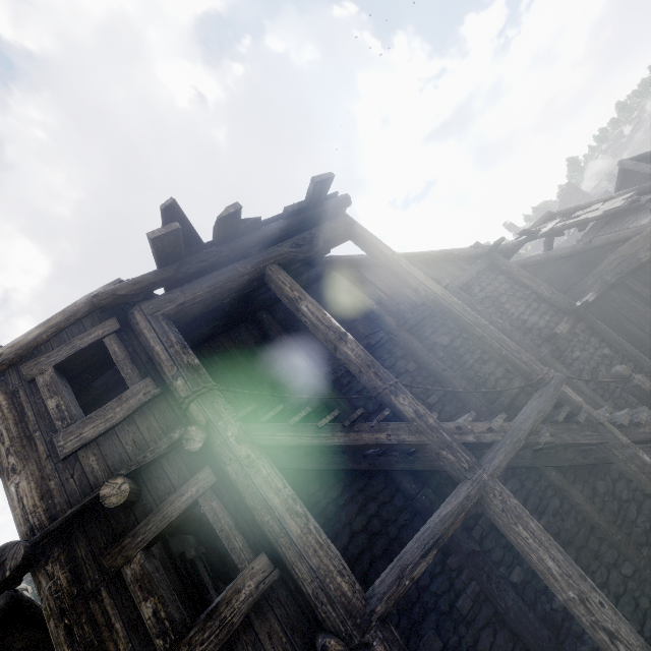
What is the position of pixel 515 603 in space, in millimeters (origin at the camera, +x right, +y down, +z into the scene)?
(3178, 4661, 5453)

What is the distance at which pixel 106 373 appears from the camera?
6555 mm

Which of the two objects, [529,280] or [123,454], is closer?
[123,454]

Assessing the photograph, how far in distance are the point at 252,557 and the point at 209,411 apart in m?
1.83

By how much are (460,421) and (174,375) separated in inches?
169

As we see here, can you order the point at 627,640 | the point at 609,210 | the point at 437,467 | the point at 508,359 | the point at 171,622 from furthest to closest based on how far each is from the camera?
1. the point at 609,210
2. the point at 437,467
3. the point at 508,359
4. the point at 627,640
5. the point at 171,622

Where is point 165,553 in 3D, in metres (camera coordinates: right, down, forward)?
(-3.48, 4.96, 7.07)

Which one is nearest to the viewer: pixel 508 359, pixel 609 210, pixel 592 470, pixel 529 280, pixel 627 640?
pixel 627 640

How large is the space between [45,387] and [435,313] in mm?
8297

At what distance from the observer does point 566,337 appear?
9039 mm

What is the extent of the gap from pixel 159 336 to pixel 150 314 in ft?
1.42

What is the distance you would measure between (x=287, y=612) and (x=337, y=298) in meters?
6.45

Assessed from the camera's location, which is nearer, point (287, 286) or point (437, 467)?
point (287, 286)

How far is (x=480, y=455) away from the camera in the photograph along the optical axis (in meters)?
6.73

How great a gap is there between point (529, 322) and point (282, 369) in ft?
22.7

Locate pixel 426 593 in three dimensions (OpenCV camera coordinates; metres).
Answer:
(1.71, 4.53, 5.50)

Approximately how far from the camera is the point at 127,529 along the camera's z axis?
3822 mm

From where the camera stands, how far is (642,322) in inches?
430

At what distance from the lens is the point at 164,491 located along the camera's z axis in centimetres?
409

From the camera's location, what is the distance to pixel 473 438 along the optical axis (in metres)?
4.81

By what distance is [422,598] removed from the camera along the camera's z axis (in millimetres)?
5457

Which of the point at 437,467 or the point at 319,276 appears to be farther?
the point at 319,276

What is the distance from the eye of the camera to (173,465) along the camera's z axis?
427cm
